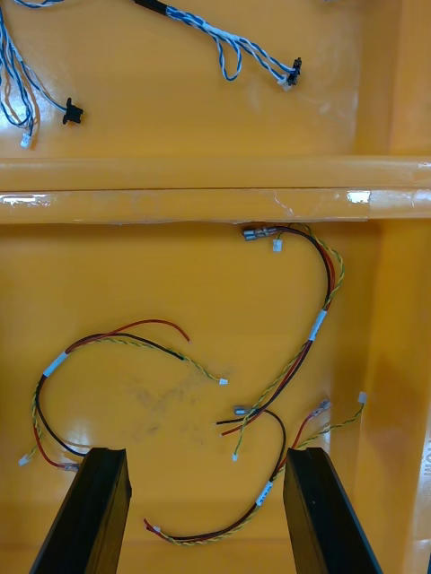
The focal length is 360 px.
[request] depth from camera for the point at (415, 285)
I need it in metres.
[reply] 0.210
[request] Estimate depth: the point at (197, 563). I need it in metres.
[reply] 0.292
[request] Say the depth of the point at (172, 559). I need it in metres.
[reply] 0.295
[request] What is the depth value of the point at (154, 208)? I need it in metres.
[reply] 0.172
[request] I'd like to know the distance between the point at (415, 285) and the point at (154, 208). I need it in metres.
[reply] 0.159
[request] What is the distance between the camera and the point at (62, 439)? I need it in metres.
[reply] 0.274
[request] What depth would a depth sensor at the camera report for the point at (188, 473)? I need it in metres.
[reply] 0.284
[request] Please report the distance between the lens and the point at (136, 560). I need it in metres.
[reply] 0.296
